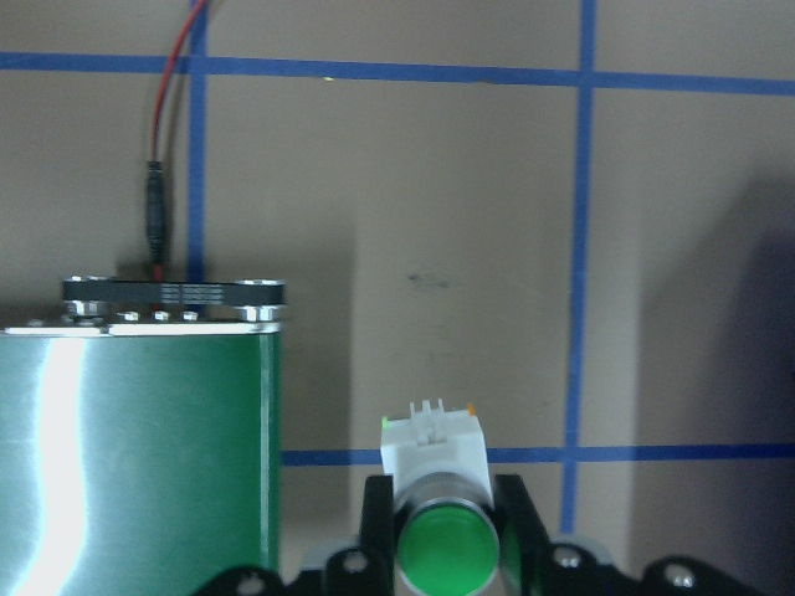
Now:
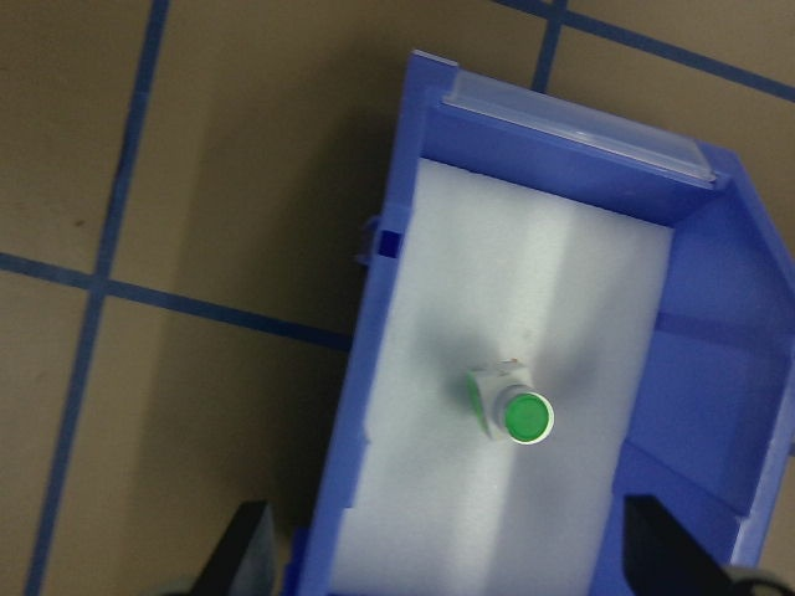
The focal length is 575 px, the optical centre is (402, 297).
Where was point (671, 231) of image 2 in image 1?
out of view
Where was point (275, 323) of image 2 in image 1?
[728, 451]
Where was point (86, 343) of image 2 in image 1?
[568, 509]
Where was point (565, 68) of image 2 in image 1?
out of view
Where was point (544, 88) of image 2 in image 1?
out of view
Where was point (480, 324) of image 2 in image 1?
out of view
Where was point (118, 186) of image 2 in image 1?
[572, 363]
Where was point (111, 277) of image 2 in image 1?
[579, 445]
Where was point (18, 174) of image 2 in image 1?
[485, 374]
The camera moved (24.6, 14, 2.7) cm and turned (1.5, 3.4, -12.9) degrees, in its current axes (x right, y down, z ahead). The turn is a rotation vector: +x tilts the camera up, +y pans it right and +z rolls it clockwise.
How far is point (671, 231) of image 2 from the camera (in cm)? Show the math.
Same point in image 1: out of view, so can't triangulate
Depth by eye ≈ 37.4 cm
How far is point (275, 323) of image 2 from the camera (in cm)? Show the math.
Same point in image 1: (728, 451)
Lens distortion: small
Without the rotation = (728, 451) rotated by (-1.5, -3.4, 12.9) degrees = (644, 526)
Disparity in x = 644 − 275 = 369 px
Pixels from centre = 644 − 402 = 242 px
Depth = (focal length × move right − pixels from centre × move ahead) / disparity = (575 × 24.6 − 242 × 2.7) / 369 = (14145 − 653.4) / 369 = 13491.6 / 369 = 36.6 cm
